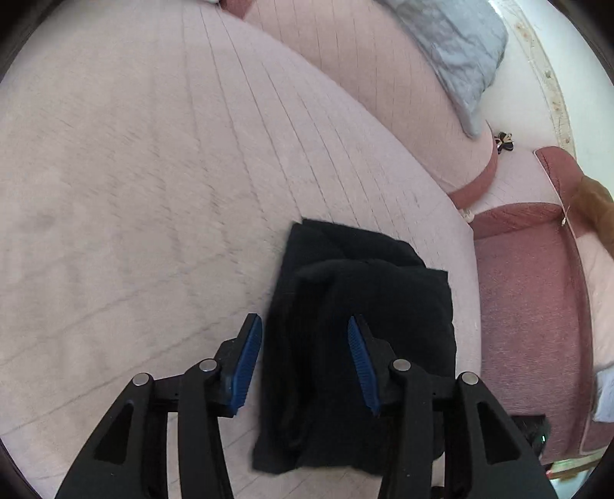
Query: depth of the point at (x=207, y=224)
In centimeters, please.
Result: 15.9 cm
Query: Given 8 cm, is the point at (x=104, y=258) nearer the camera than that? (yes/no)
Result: no
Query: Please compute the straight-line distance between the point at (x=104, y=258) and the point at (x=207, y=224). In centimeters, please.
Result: 7.8 cm
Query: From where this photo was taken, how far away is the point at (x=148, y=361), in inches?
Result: 4.2 in
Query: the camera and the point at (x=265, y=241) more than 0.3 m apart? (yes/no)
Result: no
